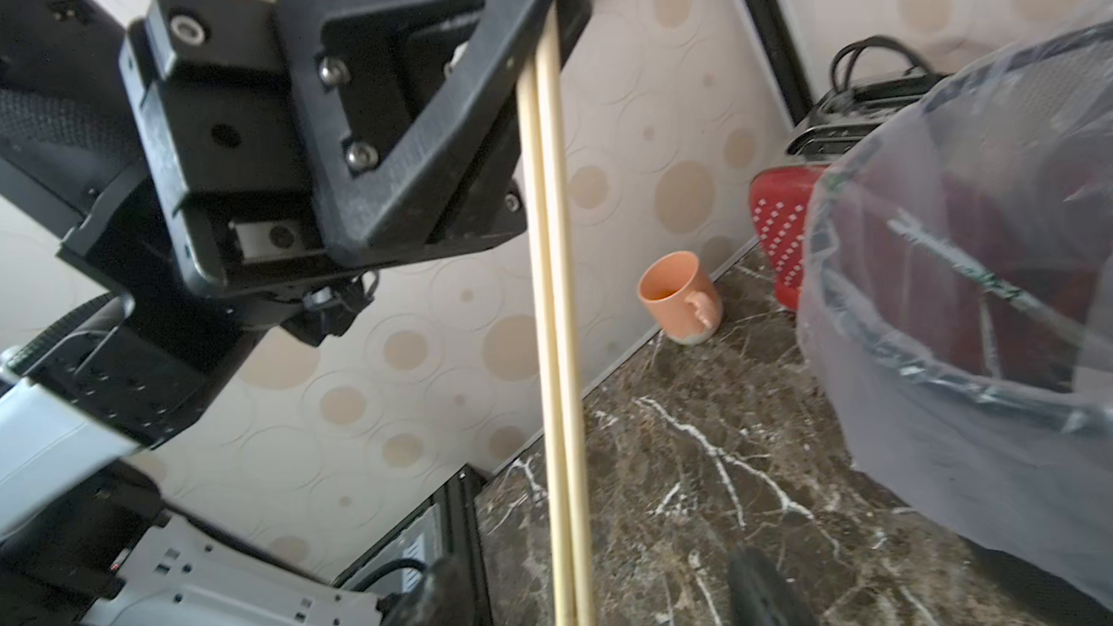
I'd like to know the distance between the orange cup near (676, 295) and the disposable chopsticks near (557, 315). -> approximately 0.515 m
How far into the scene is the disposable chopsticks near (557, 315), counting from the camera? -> approximately 0.115 m
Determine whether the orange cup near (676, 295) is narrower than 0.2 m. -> yes
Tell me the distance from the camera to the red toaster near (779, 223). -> approximately 0.517 m
